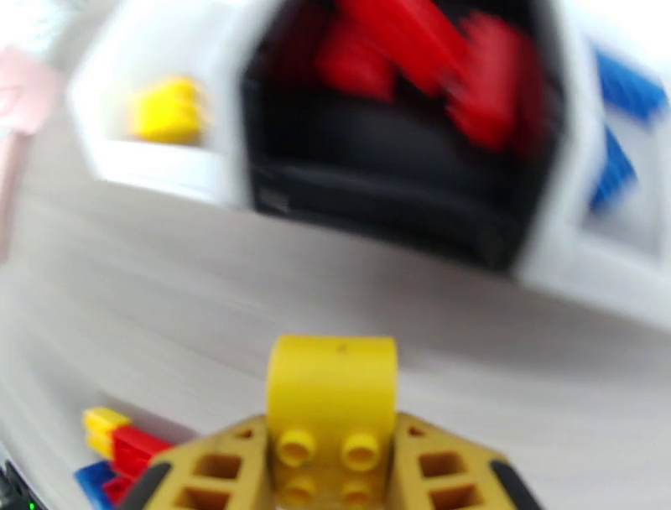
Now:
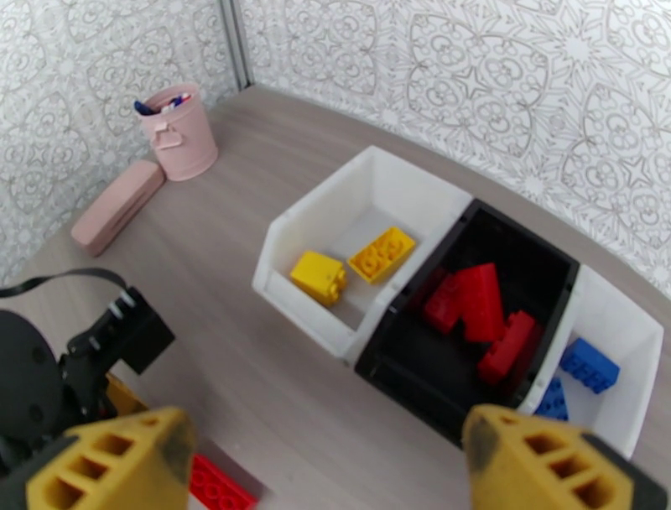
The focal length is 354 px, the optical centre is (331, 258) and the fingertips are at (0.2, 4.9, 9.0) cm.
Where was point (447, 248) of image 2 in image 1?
out of view
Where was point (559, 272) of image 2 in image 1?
out of view
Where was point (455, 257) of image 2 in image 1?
out of view
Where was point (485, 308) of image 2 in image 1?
[417, 25]
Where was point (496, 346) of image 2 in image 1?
[470, 78]
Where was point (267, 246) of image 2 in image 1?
[85, 118]
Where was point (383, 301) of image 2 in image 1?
[225, 76]
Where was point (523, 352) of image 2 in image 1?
[521, 74]
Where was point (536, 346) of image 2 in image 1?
[536, 54]
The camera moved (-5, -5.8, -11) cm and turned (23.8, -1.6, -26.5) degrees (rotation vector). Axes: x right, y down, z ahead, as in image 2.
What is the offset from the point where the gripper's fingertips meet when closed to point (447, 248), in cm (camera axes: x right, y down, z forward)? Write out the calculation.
In image 1: out of view, so can't triangulate
Depth ≈ 26.8 cm
Right of the camera ≈ 9.1 cm
Down from the camera ≈ -0.8 cm
From the fingertips = (right, down, depth) - fingertips = (9.1, -0.8, 26.8) - (0.2, 4.9, 9.0) = (8.9, -5.7, 17.8) cm
Between the fingers? no
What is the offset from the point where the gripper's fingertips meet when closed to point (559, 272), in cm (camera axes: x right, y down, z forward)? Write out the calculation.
In image 1: out of view, so can't triangulate
Depth ≈ 26.1 cm
Right of the camera ≈ 20.2 cm
Down from the camera ≈ 1.2 cm
From the fingertips = (right, down, depth) - fingertips = (20.2, 1.2, 26.1) - (0.2, 4.9, 9.0) = (20.0, -3.7, 17.1) cm
Between the fingers? no
